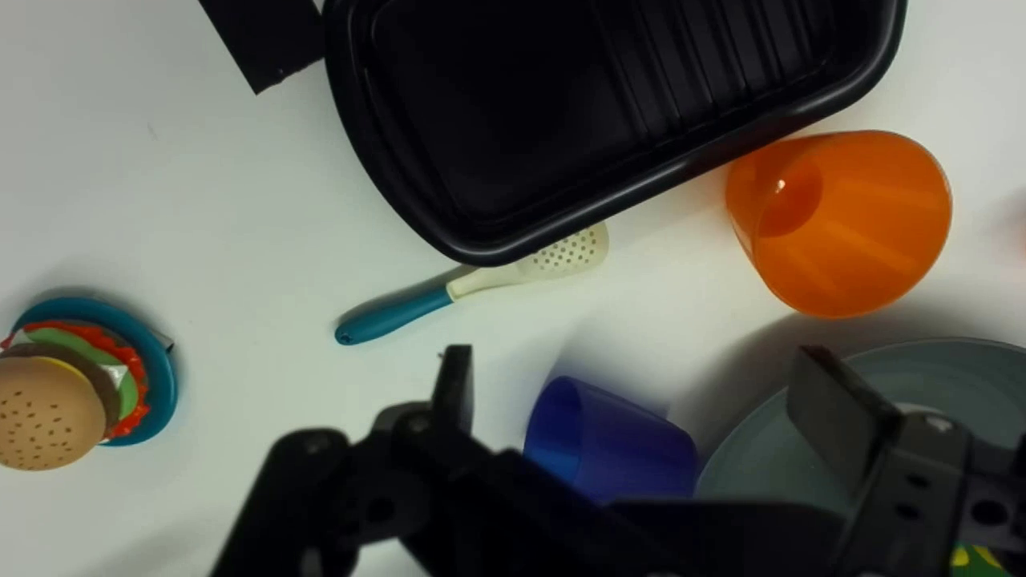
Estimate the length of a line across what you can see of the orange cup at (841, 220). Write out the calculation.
Real size ≈ 7.9 cm
Edge pixels: (827, 134), (857, 316)
Size in pixels = √((857 - 827)² + (316 - 134)²) = 184 px
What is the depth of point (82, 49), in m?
0.288
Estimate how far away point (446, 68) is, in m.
0.287
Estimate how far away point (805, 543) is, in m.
0.087
